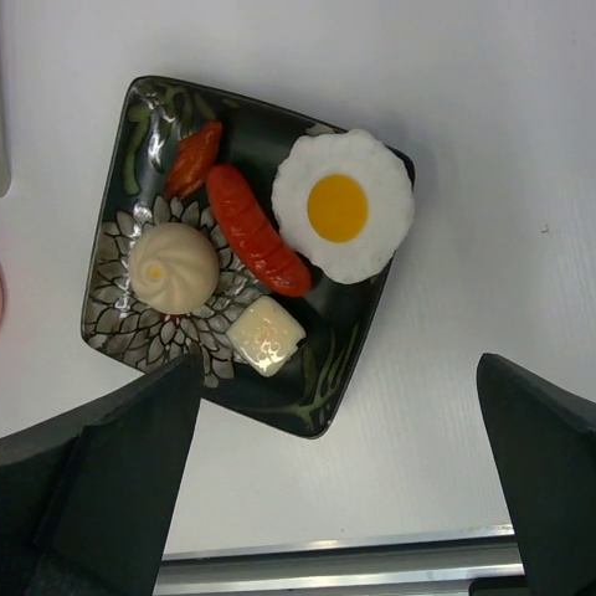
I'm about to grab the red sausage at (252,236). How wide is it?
27 millimetres.
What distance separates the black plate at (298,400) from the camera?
323 millimetres.
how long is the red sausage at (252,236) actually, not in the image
91 millimetres.
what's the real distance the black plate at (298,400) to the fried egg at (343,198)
135 millimetres.
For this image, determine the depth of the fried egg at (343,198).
282 millimetres.
